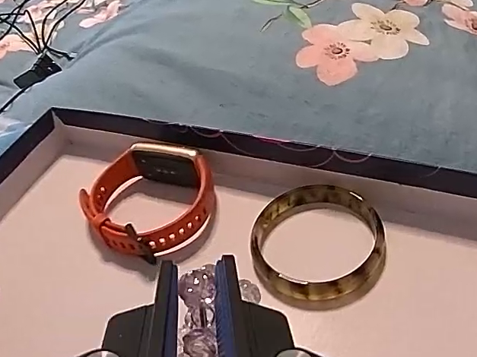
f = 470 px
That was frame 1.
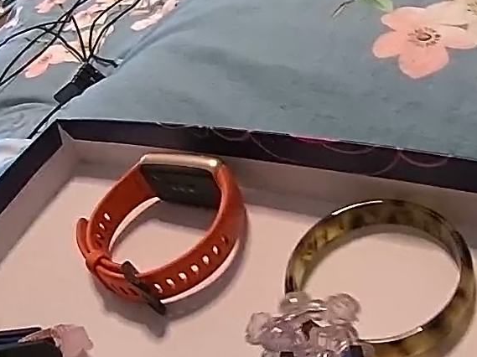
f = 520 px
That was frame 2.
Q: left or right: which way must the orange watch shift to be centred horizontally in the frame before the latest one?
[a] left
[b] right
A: b
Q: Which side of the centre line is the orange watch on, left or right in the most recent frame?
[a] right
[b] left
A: b
